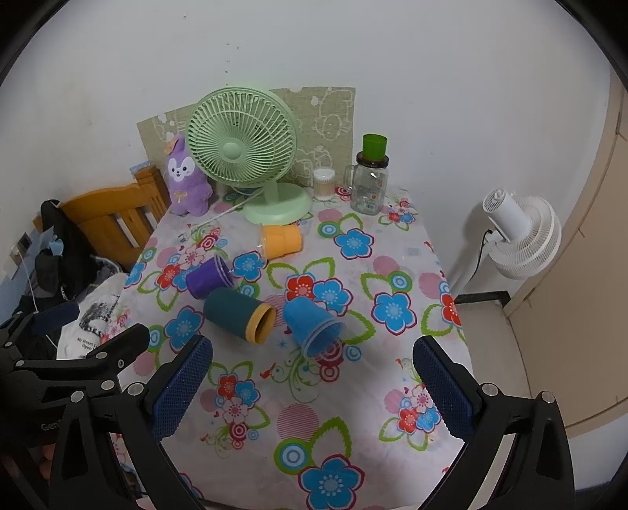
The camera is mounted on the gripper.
the depth move for the blue cup at (314, 324) to reach the purple plush rabbit, relative to the camera, is farther
To reach the blue cup at (314, 324), the purple plush rabbit would have to move horizontally in the image, toward the right.
In the camera's frame, moving the green desk fan at (243, 153) to where the blue cup at (314, 324) is takes 12.1 cm right, 27.3 cm down and 5.9 cm back.
Measured against the blue cup at (314, 324), the purple cup at (208, 277) falls to the left in the image.
For the purple plush rabbit to get to the orange cup at (281, 239), it must be dragged across the image to the right.
The way the orange cup at (281, 239) must go, vertically in the frame, to land at the green desk fan is up.
The blue cup at (314, 324) is the target; the vertical direction the purple plush rabbit needs to travel in the image is down.
